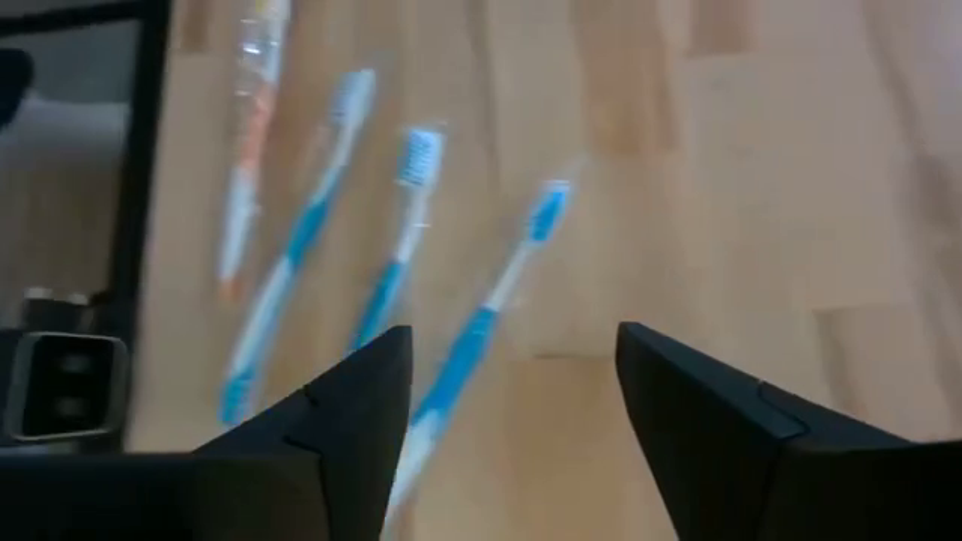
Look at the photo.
> On which side, left or right, of the fingers is the wrapped brushes located at (390, 271)? Answer in JSON.
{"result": "left"}
> How far does the hand have to reach forward to get level with the wrapped brushes located at (390, 271)? Report lengths in centimetres. Answer in JSON.
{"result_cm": 11.7}
